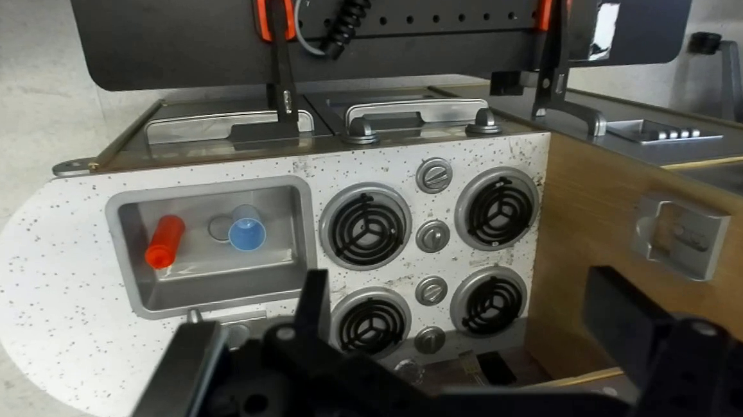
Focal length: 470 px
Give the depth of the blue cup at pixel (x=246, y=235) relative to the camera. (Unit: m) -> The camera is 0.616 metres from the blue cup at pixel (x=246, y=235).
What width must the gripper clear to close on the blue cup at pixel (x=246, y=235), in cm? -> Looks like 4.4 centimetres.
